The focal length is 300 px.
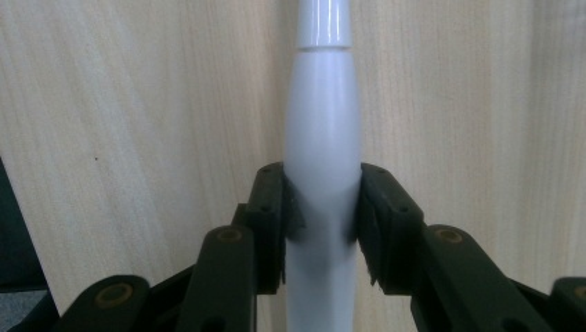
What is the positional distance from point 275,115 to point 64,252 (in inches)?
4.05

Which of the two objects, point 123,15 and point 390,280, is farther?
point 123,15

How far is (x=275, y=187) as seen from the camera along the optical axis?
0.083 meters

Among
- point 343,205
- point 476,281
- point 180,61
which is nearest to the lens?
point 476,281

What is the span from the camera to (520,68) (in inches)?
4.55

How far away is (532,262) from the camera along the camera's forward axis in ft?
0.448

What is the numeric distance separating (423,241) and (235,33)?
9.0 cm

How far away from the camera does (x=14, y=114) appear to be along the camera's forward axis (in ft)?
0.356

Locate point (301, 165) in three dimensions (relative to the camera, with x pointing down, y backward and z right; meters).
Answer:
(0.000, -0.086, 0.003)

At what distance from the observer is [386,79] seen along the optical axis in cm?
11.4

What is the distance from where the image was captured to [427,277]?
0.066m

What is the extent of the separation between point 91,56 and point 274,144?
7.2 centimetres

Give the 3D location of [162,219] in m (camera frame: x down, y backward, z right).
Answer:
(0.022, -0.121, -0.053)

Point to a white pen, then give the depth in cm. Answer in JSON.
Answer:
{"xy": [321, 139], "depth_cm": 8.3}

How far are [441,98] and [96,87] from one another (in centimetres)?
13.0

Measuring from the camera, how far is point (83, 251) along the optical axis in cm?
12.2

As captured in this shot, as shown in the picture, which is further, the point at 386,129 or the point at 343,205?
the point at 386,129

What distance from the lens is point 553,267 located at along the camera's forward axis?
0.453ft
